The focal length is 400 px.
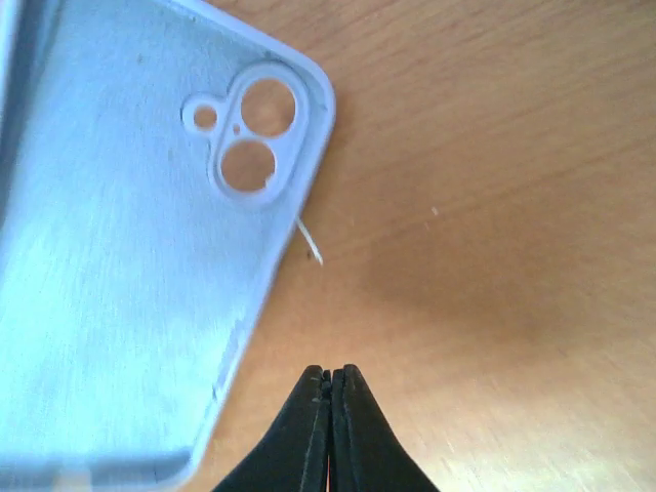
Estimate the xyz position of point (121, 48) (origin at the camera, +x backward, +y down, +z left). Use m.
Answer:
(-0.131, -0.064, 0.068)

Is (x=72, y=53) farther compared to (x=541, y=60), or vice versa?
(x=72, y=53)

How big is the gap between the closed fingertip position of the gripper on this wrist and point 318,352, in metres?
0.03

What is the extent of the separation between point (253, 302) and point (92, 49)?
0.10 metres

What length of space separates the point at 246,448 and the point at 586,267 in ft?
0.40

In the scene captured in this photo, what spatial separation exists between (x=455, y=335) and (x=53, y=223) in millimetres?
140

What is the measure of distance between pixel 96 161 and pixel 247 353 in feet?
0.28

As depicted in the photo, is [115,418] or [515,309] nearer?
[515,309]

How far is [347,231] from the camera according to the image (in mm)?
120

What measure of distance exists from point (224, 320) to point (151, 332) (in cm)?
2.8

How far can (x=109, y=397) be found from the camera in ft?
0.48

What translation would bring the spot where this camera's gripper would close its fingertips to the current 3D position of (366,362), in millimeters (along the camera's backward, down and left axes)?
(-25, 3, -10)

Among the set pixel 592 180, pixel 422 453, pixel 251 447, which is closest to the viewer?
pixel 592 180

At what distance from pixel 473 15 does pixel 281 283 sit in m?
0.09

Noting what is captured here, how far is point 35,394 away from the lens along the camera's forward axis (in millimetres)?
150

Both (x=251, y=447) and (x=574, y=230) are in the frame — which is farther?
(x=251, y=447)

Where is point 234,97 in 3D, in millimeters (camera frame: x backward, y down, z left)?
(-128, -47, 30)

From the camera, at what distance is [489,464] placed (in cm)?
10.9

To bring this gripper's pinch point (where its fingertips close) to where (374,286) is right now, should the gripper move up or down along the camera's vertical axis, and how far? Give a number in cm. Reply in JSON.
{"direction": "up", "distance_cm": 2.0}

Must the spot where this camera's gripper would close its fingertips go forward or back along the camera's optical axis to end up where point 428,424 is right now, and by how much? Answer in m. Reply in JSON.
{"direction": "forward", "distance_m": 0.019}

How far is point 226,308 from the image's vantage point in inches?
5.32

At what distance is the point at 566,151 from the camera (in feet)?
0.32

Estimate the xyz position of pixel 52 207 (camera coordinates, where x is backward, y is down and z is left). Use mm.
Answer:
(-141, -13, 98)

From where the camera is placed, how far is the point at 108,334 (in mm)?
143

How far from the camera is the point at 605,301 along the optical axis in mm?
96

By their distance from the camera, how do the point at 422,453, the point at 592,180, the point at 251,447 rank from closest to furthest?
1. the point at 592,180
2. the point at 422,453
3. the point at 251,447

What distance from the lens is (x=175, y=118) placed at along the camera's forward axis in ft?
0.43
